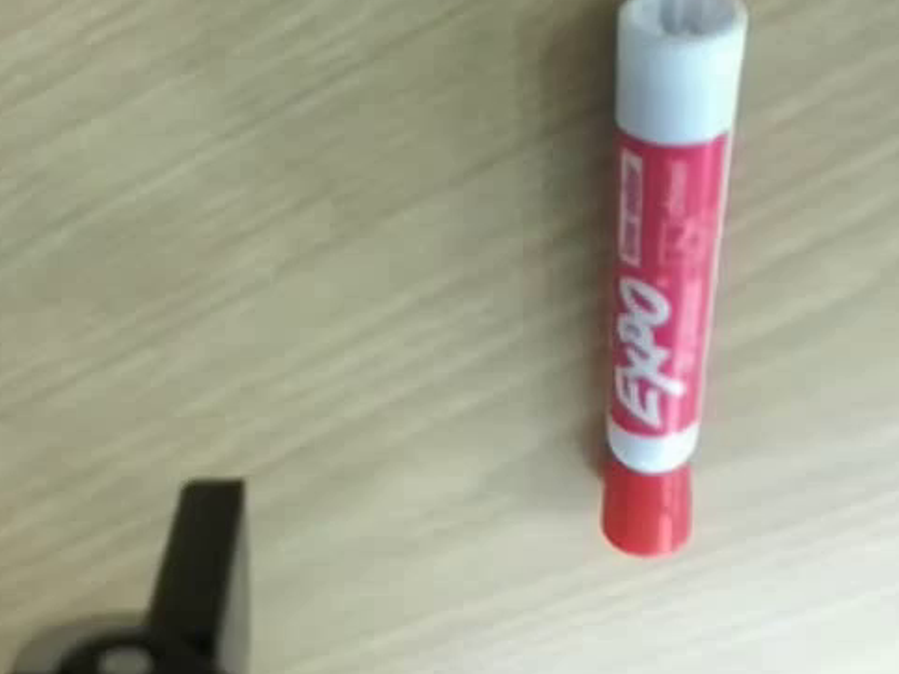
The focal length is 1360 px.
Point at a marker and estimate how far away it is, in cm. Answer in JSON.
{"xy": [669, 244], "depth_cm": 21.8}
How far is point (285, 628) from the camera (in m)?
0.307
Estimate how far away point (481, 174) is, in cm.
22.7
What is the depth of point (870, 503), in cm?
29.3
